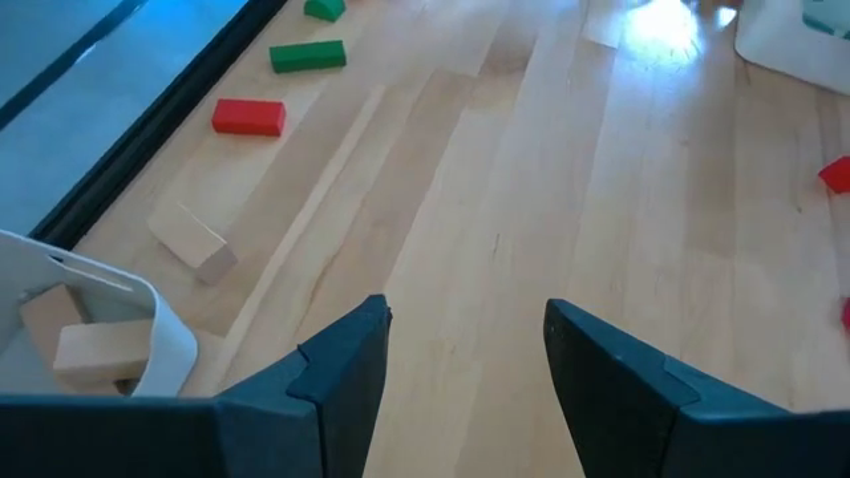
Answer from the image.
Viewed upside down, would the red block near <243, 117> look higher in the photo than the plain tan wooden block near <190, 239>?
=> No
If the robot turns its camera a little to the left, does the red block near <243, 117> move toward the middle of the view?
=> Yes
